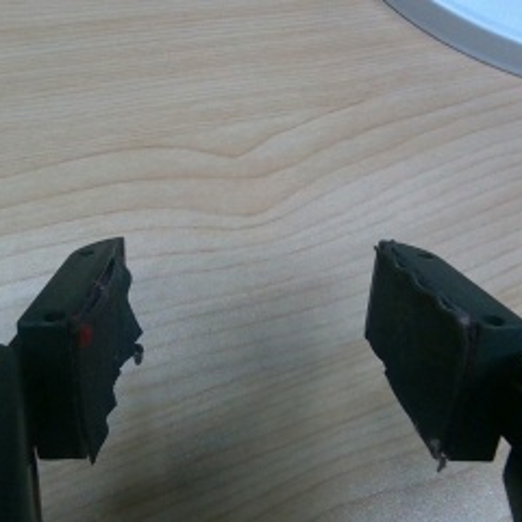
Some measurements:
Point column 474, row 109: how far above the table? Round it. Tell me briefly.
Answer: It's 0 cm up.
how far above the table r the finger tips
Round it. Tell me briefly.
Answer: The drop is 2 cm.
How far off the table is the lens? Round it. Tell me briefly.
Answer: It's 12 cm up.
